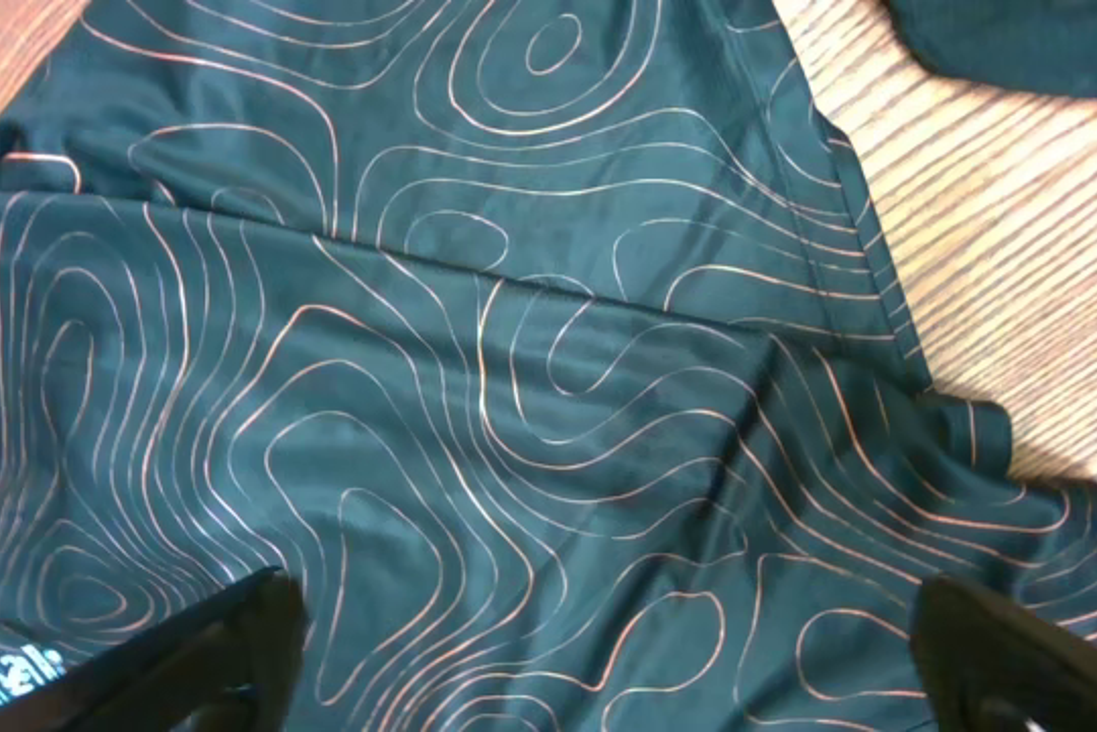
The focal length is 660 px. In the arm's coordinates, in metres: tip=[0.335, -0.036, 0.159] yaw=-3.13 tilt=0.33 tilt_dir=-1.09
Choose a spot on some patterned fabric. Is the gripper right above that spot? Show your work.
Patterned fabric: at (439, 334)
Where the gripper would land: (674, 394)
Offset right in the picture ≈ -0.099 m
Offset up in the picture ≈ 0.021 m
Picture right, in the arm's axes = (cos(yaw), sin(yaw)) = (cos(-3.13), sin(-3.13)) = (-1.000, -0.012)
Picture up, in the arm's axes = (-sin(yaw), cos(yaw)) = (0.012, -1.000)
Move = offset right × picture right + offset up × picture up = -0.099 × (-1.000, -0.012) + 0.021 × (0.012, -1.000) = (0.099, -0.020) m
Goal = tip + move = (0.335, -0.036) + (0.099, -0.020) = (0.434, -0.056) m
Length of the move = √(0.099² + (-0.020)²) = 0.101 m
Lined up (within 0.02 m)? 0.101 ≥ 0.02, so no
